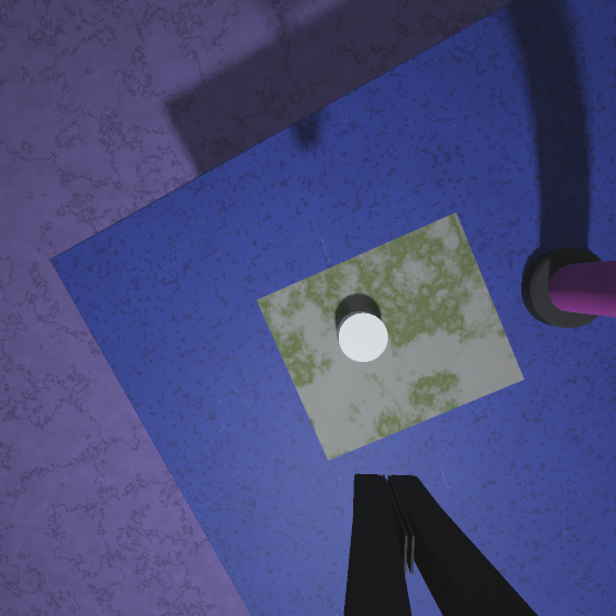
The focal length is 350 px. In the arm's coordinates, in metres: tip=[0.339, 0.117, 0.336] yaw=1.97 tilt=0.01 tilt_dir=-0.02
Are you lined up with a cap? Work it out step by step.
Cap: pixel (362, 336)
Spot straight below the gripper: (335, 343)
Offset right in the picture: about 0.028 m
Offset up in the picture: about 0.014 m
Picture right, in the arm's axes = (cos(yaw), sin(yaw)) = (cos(1.97), sin(1.97)) = (-0.389, 0.921)
Picture up, in the arm's axes = (-sin(yaw), cos(yaw)) = (-0.921, -0.389)
Move = offset right * picture right + offset up * picture up = 0.028 * (-0.389, 0.921) + 0.014 * (-0.921, -0.389) = (-0.024, 0.020) m
Target = tip + move = (0.339, 0.117) + (-0.024, 0.020) = (0.315, 0.137) m
Distance to move = sqrt((-0.024)^2 + 0.020^2) = 0.031 m
Lined up (within 0.02 m)? 0.031 >= 0.02, so no
